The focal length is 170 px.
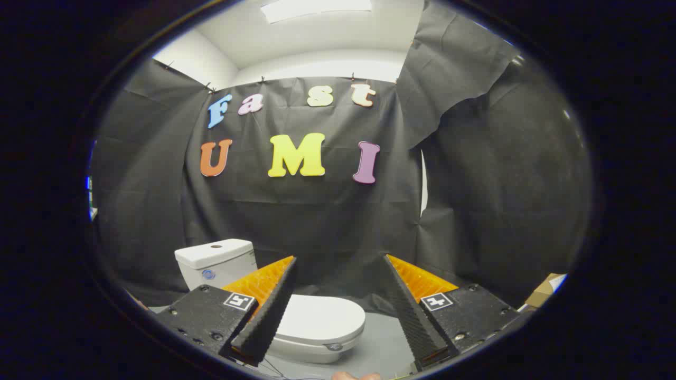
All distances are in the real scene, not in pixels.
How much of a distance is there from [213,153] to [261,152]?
0.499 metres

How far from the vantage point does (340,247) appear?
3.764 feet

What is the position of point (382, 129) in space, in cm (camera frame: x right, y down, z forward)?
(28.2, -51.8, 110.8)

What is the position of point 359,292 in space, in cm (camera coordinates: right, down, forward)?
(13.5, 90.9, 112.1)

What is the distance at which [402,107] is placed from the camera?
1037 mm

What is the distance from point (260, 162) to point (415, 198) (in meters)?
1.073

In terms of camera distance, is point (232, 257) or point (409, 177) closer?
point (232, 257)

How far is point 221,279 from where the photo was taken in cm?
39.7

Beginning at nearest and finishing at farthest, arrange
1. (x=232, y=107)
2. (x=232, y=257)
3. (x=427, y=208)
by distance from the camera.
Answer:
(x=232, y=257) < (x=427, y=208) < (x=232, y=107)

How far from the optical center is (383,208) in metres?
1.114

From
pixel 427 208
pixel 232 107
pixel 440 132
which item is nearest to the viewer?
pixel 440 132

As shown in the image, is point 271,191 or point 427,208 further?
point 271,191

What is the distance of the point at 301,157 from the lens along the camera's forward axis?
3.582 ft

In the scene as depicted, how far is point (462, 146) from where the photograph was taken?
50.7cm

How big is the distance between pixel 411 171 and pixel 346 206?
0.497m

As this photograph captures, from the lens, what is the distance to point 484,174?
418 mm

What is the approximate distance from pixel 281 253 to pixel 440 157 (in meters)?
1.229

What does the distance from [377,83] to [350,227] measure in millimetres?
1365

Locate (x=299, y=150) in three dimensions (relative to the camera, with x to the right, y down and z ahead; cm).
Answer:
(-29.4, -32.9, 109.1)

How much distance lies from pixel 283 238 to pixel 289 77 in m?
1.541

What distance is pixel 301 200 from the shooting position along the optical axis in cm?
112.3

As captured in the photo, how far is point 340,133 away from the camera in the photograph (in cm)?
110.1

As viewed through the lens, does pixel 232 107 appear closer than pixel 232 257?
No
